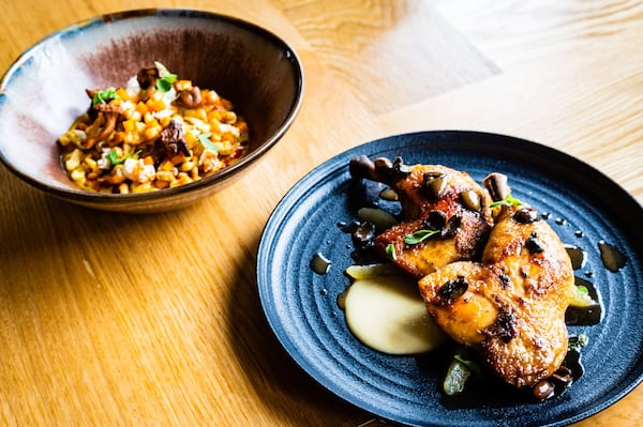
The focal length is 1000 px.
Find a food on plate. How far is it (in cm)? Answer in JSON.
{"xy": [481, 272], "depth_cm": 59.2}
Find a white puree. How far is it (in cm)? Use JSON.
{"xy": [390, 316], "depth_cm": 61.0}
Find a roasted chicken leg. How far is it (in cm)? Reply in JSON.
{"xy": [509, 296], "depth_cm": 57.7}
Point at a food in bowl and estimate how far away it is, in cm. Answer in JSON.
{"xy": [152, 135], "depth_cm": 69.3}
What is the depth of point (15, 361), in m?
0.620
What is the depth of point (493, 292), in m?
0.579
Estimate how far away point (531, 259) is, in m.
0.591
